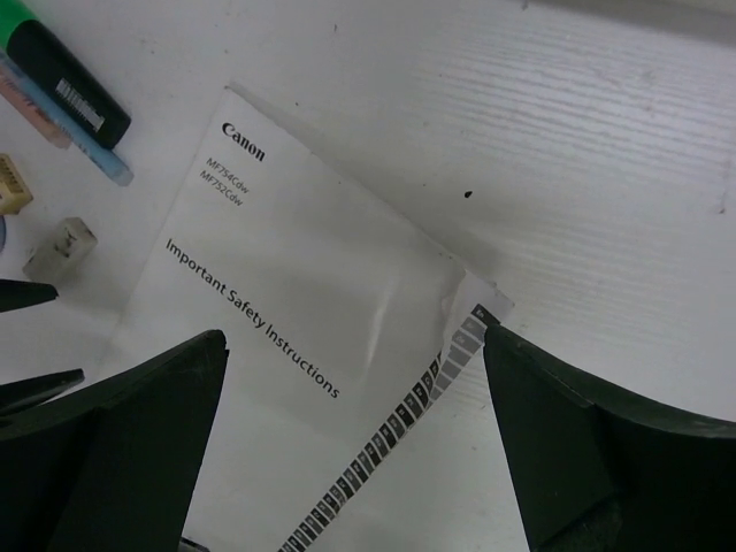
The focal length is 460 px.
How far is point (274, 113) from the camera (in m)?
0.24
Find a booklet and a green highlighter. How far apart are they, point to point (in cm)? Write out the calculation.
Booklet: at (351, 319), depth: about 25.4 cm
Green highlighter: at (29, 43), depth: about 24.5 cm
Difference across the image: about 23.2 cm
Depth difference = 25.4 - 24.5 = 0.9 cm
Distance = sqrt(difference across the image^2 + depth difference^2) = sqrt(23.2^2 + 0.9^2) = 23.2 cm
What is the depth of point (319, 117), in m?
0.23
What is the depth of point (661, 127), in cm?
19.6
